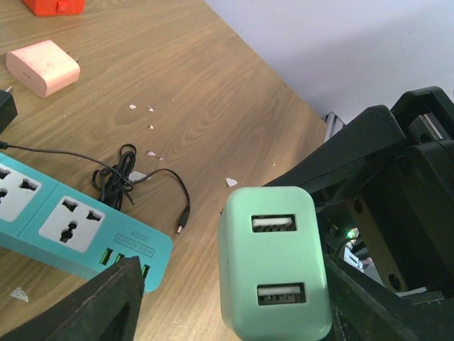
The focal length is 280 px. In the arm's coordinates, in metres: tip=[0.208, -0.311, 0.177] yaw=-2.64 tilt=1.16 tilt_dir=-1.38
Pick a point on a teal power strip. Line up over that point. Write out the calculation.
Teal power strip: pixel (52, 224)
Spot straight below the gripper: (228, 273)
Offset right in the picture ≈ -0.055 m
Offset up in the picture ≈ 0.058 m
Picture right, in the arm's axes = (cos(yaw), sin(yaw)) = (cos(-2.64), sin(-2.64)) = (-0.877, -0.481)
Picture up, in the arm's axes = (-sin(yaw), cos(yaw)) = (0.481, -0.877)
Move = offset right × picture right + offset up × picture up = -0.055 × (-0.877, -0.481) + 0.058 × (0.481, -0.877) = (0.076, -0.024) m
Goal = tip + move = (0.208, -0.311) + (0.076, -0.024) = (0.284, -0.335) m
Length of the move = √(0.076² + (-0.024)²) = 0.080 m
Lined up before the move (within 0.02 m)? 0.080 ≥ 0.02, so no
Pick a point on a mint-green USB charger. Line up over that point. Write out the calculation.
Mint-green USB charger: pixel (274, 298)
Spot straight below the gripper: (228, 273)
Offset right in the picture ≈ -0.001 m
Offset up in the picture ≈ -0.012 m
Picture right, in the arm's axes = (cos(yaw), sin(yaw)) = (cos(-2.64), sin(-2.64)) = (-0.877, -0.481)
Picture up, in the arm's axes = (-sin(yaw), cos(yaw)) = (0.481, -0.877)
Move = offset right × picture right + offset up × picture up = -0.001 × (-0.877, -0.481) + (-0.012) × (0.481, -0.877) = (-0.005, 0.011) m
Goal = tip + move = (0.208, -0.311) + (-0.005, 0.011) = (0.203, -0.300) m
Length of the move = √((-0.005)² + 0.011²) = 0.012 m
Lined up before the move (within 0.02 m)? 0.012 < 0.02, so yes
